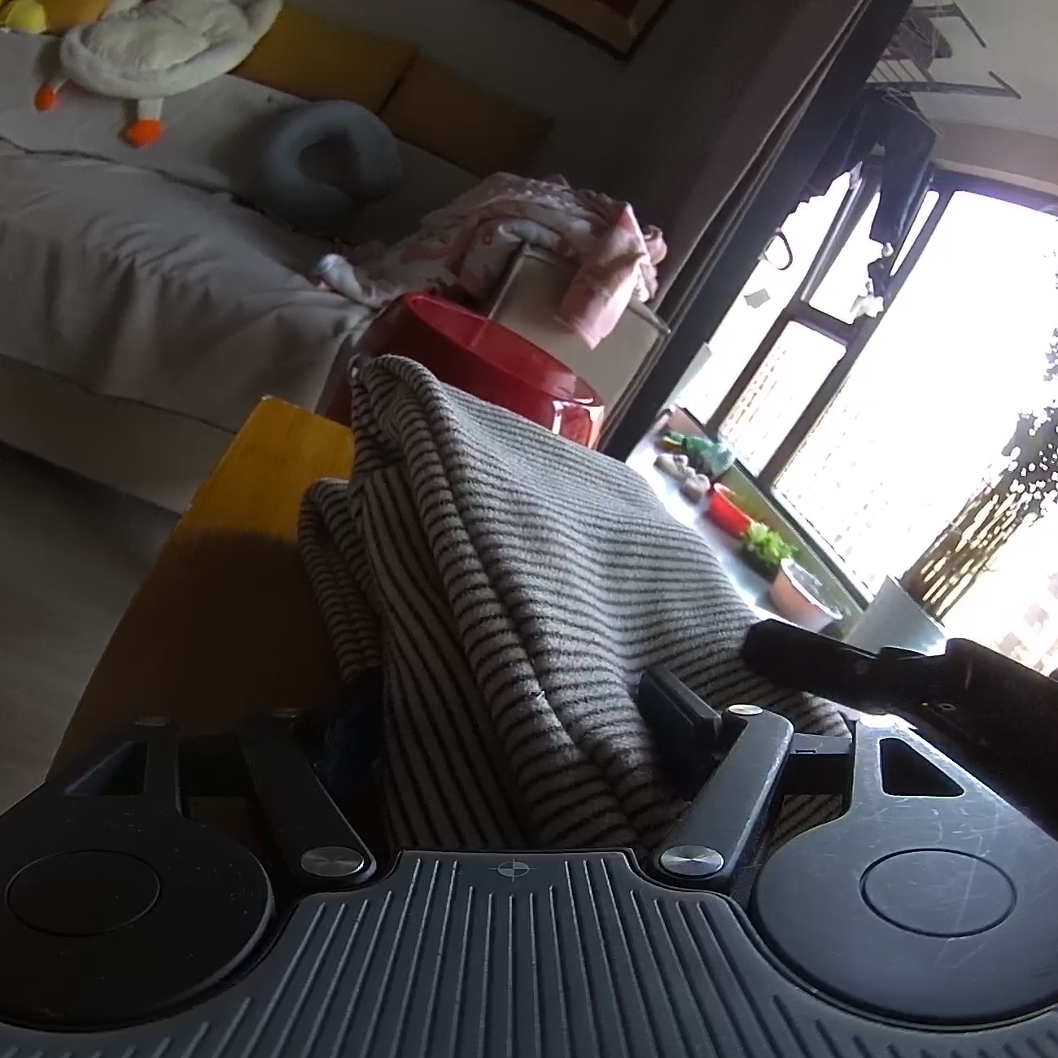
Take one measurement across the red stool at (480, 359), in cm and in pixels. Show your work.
Real size ~ 23.4 cm
Edges: (377, 318), (603, 408)
Size in pixels = sqrt((603 - 377)**2 + (408 - 318)**2) = 243 px
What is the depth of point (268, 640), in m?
0.178
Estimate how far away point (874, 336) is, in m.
2.628
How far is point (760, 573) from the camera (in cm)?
246.5
